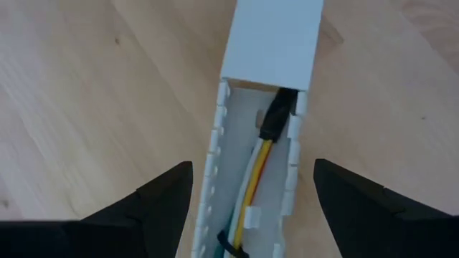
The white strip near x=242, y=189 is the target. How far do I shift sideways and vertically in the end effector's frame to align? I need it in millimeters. You'd move 2 millimeters left and 39 millimeters down.
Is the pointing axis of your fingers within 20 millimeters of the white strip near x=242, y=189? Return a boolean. False
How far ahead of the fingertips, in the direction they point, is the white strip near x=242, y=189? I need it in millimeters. 44 millimeters from the fingertips.
